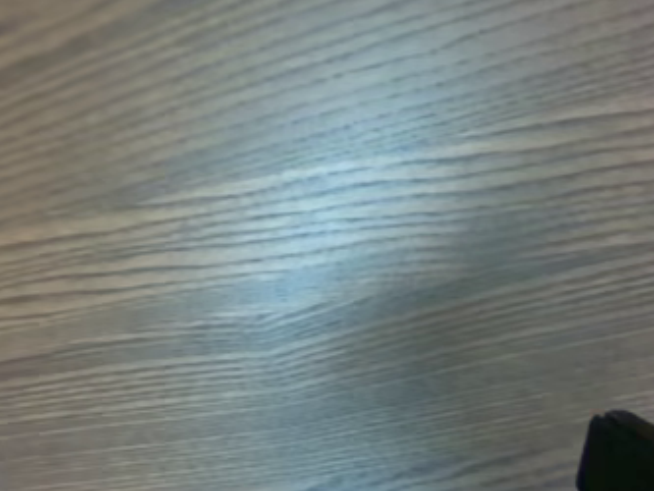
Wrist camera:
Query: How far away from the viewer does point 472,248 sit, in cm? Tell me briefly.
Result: Relative to the camera, point 472,248 sits at a depth of 33.5 cm.
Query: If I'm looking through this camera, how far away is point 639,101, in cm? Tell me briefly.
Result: The camera sees point 639,101 at a depth of 32.7 cm.
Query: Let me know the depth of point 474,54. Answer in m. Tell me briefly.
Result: Looking through the camera, point 474,54 is about 0.333 m away.
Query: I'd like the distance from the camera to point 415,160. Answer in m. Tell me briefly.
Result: The range from the camera to point 415,160 is 0.336 m.
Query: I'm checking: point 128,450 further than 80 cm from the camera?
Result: No.
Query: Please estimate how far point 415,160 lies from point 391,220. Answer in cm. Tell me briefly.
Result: distance from point 415,160 to point 391,220 is roughly 3.4 cm
